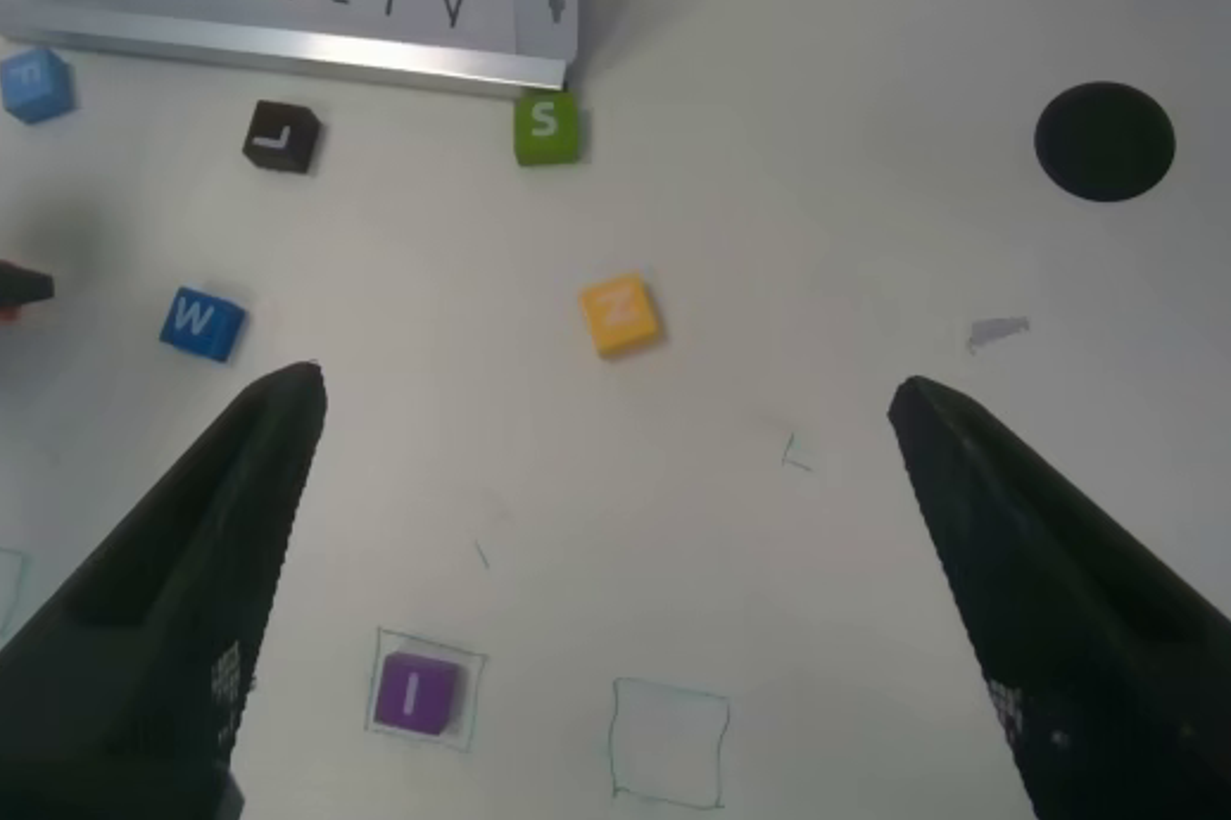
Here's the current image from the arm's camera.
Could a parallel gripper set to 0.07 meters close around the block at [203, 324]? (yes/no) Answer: yes
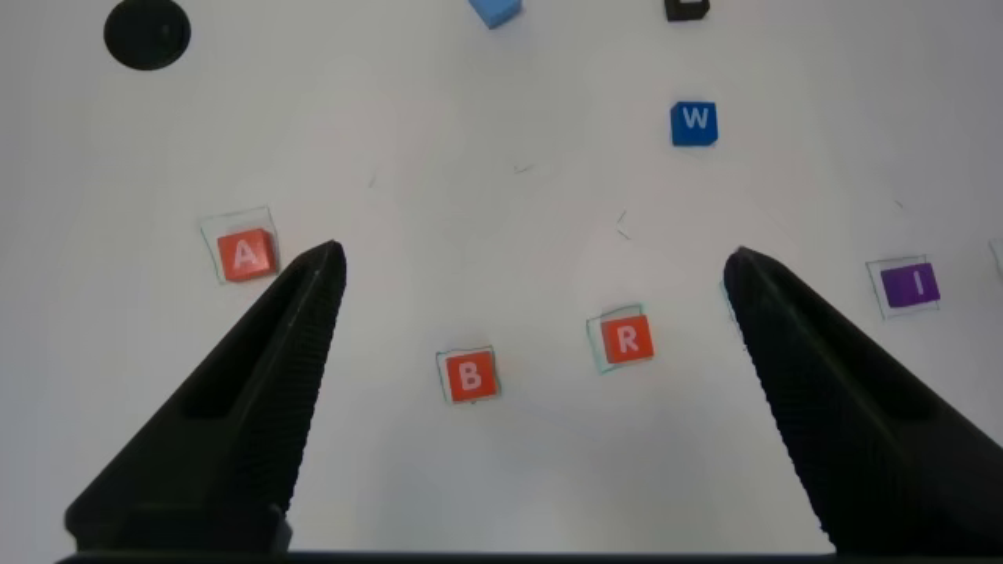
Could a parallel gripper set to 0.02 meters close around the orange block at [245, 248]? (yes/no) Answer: no
